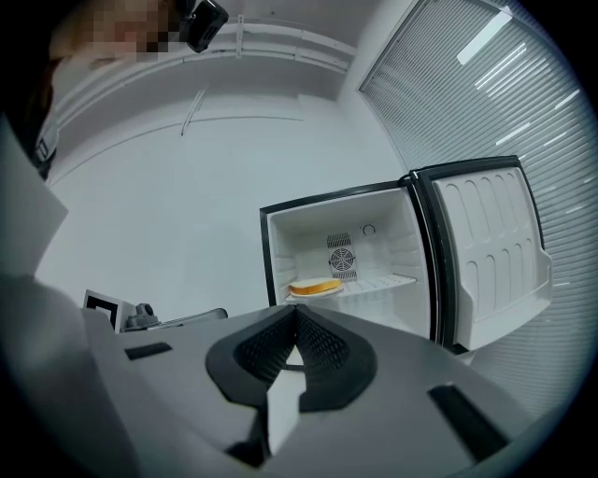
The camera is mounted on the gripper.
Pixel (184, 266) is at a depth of 0.579 metres.
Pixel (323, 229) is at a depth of 0.543 metres.
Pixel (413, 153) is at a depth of 0.631 metres.
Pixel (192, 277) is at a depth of 0.579 metres.
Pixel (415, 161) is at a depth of 0.632 metres.
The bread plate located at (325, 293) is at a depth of 0.356 metres.
